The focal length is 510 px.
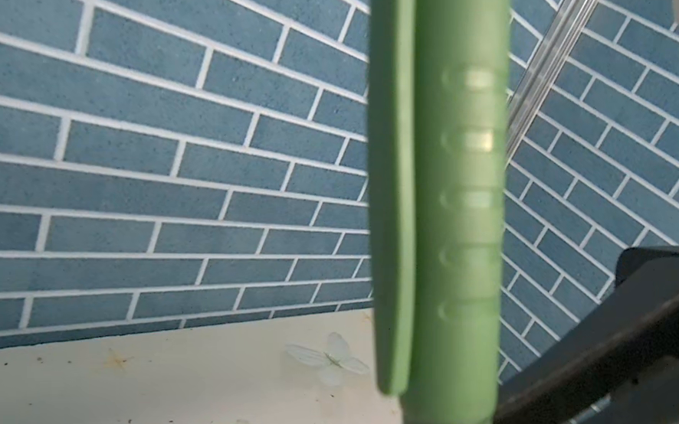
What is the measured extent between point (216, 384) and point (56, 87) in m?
0.293

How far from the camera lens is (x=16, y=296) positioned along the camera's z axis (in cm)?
50.1

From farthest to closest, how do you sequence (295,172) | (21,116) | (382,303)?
(295,172) → (21,116) → (382,303)

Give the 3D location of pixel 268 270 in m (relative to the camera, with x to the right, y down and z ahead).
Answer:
(-0.082, 0.073, 0.667)

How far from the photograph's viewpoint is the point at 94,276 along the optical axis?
0.533 metres

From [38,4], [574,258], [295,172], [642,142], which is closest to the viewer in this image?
[38,4]

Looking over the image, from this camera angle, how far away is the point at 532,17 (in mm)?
705

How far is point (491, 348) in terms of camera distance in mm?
56

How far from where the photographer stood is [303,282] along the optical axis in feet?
2.360

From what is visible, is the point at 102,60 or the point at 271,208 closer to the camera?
the point at 102,60

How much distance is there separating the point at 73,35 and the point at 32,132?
7.4 centimetres

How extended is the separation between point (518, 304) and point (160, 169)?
0.544m

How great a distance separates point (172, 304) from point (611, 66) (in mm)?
638

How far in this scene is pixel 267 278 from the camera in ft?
2.201

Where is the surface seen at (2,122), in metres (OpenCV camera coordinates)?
(-0.230, -0.054, 0.430)

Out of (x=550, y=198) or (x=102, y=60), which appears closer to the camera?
(x=102, y=60)

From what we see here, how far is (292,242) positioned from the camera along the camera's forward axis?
663mm

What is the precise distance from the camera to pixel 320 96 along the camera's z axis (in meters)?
0.574

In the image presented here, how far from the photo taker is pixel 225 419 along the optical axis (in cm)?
52.7

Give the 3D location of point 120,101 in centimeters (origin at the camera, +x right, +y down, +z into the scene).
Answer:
(-16.6, -7.7, 46.6)

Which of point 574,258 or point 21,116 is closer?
point 21,116

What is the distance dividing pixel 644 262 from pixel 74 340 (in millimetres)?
573

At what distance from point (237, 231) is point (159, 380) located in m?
0.164
